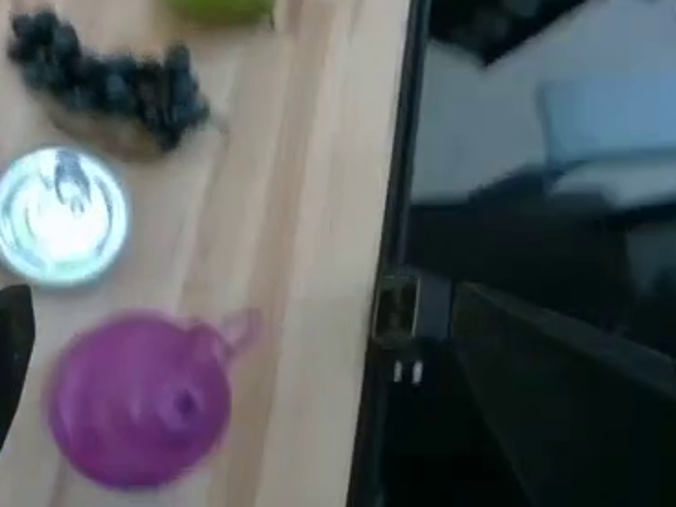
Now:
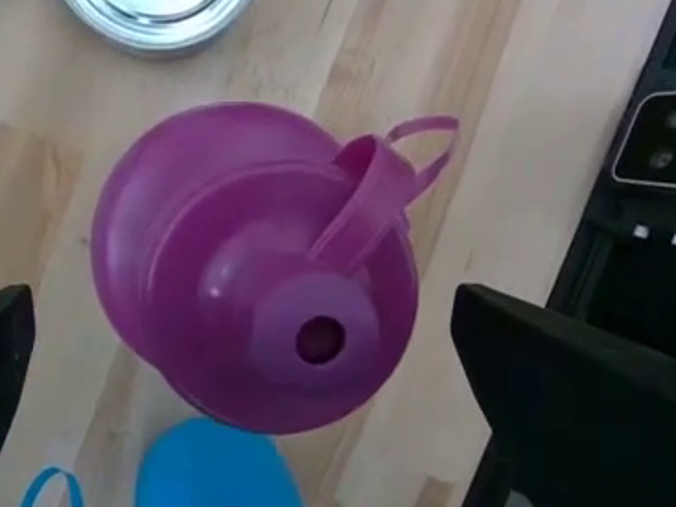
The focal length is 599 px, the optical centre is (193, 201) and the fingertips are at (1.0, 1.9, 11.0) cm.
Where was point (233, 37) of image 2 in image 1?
[112, 270]
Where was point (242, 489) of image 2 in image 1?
out of view
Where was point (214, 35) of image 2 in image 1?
[101, 271]
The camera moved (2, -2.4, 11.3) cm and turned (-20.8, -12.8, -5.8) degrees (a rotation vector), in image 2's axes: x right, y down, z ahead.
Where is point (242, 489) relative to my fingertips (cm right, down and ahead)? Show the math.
Match in image 1: out of view, so can't triangulate
Estimated depth: about 22.6 cm
Right of the camera = (x - centre x) * depth / focal length = (242 - 193) * 22.6 / 599 = 1.8 cm
Down from the camera = (y - centre y) * depth / focal length = (489 - 201) * 22.6 / 599 = 10.9 cm
From the fingertips = (right, down, depth) - fingertips = (1.8, 10.9, 22.6) - (1.0, 1.9, 11.0) = (0.8, 9.0, 11.6) cm
Is that point where the fingertips would close? no
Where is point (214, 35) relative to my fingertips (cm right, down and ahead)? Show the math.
Match in image 1: (101, 271)
Lens distortion: small
With the camera's turn undone = (101, 271) rotated by (20.8, 12.8, 5.8) degrees = (241, 47)
Disparity in x = 241 - 214 = 27 px
Pixels from centre = 241 - 193 = 48 px
Depth = (focal length * move right - pixels from centre * move ahead) / disparity = (599 * 2 - 48 * 11.3) / 27 = (1198 - 542.4) / 27 = 655.6 / 27 = 24.3 cm
Right of the camera = (x - centre x) * depth / focal length = (214 - 193) * 24.3 / 599 = 0.9 cm
Down from the camera = (y - centre y) * depth / focal length = (35 - 201) * 24.3 / 599 = -6.7 cm
From the fingertips = (right, down, depth) - fingertips = (0.9, -6.7, 24.3) - (1.0, 1.9, 11.0) = (-0.1, -8.6, 13.3) cm
Is that point where the fingertips would close? no
